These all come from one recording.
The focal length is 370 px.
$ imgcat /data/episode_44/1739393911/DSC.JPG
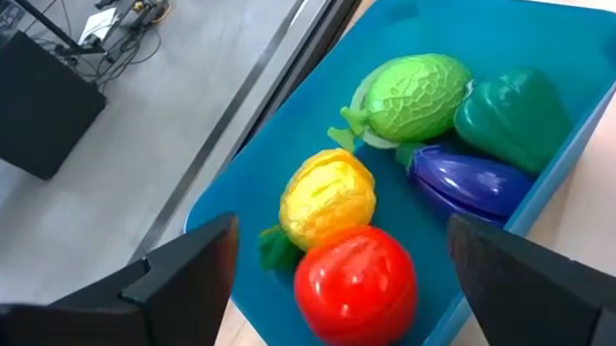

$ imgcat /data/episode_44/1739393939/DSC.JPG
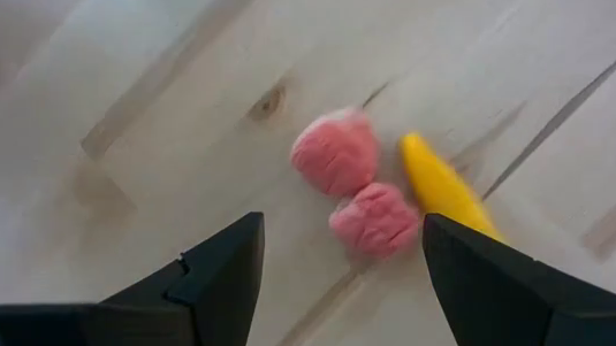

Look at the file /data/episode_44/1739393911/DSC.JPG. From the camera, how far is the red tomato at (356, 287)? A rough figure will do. 0.15m.
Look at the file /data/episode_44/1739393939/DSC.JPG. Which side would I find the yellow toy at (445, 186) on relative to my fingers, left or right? Right.
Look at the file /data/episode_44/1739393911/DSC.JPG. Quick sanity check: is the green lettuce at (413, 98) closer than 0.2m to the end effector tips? Yes.
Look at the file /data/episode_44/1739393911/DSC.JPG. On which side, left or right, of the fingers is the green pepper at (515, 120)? Right.
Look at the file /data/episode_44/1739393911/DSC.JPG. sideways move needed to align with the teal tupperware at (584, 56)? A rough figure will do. Right by 0.11m.
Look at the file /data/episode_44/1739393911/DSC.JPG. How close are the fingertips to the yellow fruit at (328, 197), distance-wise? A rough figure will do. 0.08m.
